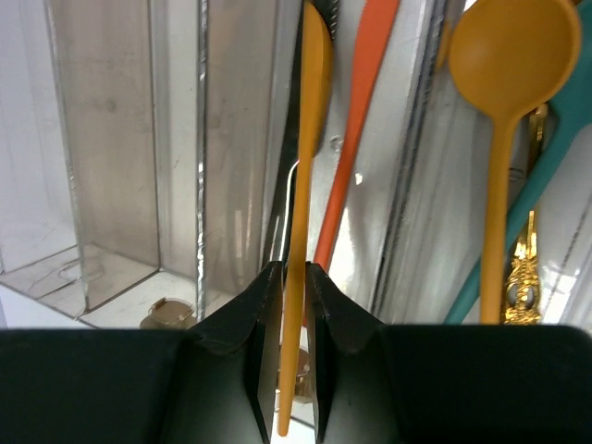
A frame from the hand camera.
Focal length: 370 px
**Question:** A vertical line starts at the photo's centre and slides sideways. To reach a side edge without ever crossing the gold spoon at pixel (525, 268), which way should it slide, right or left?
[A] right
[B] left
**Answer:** B

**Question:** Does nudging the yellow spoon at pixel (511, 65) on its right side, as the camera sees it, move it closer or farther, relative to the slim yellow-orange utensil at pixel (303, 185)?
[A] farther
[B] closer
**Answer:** B

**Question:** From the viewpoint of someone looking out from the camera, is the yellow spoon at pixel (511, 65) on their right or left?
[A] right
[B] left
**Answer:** A

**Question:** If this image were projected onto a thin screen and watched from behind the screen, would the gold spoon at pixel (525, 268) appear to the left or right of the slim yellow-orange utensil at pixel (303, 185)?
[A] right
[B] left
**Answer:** B

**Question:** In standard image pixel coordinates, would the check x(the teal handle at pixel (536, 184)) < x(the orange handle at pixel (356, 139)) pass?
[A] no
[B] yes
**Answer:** A

